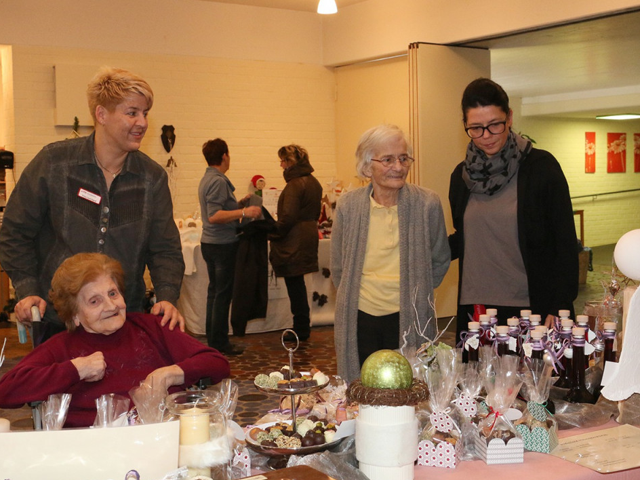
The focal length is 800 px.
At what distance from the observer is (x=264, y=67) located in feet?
28.3

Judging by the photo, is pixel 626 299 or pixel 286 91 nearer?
pixel 626 299

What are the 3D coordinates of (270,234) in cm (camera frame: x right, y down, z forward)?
(-40, -5, 646)

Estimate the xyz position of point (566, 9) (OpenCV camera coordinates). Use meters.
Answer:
(1.97, -1.84, 6.42)

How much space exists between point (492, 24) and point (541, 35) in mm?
581

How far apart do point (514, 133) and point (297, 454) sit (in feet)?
5.13

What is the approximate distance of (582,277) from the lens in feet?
36.0

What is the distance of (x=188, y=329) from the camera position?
6.97 metres

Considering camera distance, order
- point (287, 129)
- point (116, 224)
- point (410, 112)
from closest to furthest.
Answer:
point (116, 224) → point (410, 112) → point (287, 129)

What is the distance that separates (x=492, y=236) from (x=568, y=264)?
0.91 ft

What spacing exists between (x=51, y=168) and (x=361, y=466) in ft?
5.20

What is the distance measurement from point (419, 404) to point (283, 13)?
24.0 ft

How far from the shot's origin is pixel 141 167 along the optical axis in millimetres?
2849

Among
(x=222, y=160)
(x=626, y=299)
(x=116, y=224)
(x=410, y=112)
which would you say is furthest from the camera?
(x=410, y=112)

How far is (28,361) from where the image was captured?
7.47 feet

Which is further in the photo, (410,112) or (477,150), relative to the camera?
(410,112)

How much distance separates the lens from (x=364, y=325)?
3.15m

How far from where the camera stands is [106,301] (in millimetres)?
2381

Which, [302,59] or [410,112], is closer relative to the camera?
[410,112]

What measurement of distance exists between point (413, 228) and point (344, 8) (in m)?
6.02

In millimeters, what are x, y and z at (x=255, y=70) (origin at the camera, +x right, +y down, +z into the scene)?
(-694, -1820, 8558)

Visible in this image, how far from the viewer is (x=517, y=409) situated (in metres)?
2.01

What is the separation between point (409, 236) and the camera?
121 inches
